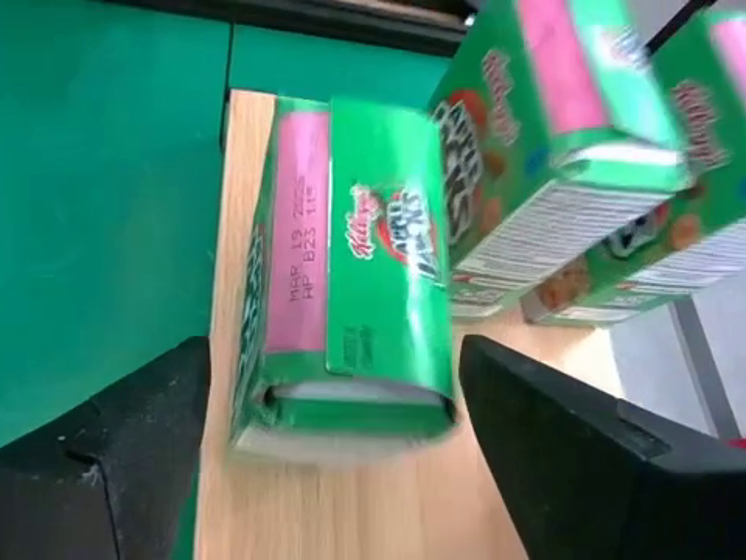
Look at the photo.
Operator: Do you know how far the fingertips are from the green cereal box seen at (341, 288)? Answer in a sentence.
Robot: From the fingertips, the distance to the green cereal box seen at (341, 288) comes to 2.5cm.
